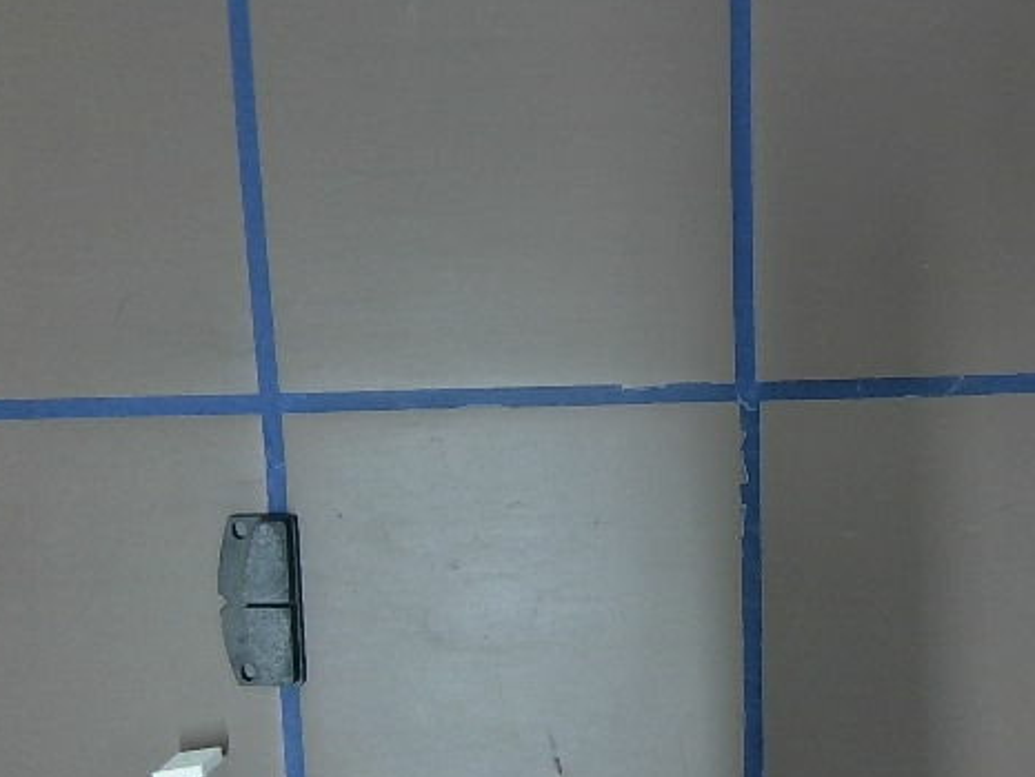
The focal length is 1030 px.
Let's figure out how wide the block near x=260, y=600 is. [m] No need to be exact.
My estimate is 0.04 m.
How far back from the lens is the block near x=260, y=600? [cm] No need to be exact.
Somewhere near 52 cm.
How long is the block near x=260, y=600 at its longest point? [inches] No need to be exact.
Estimated 3 in.
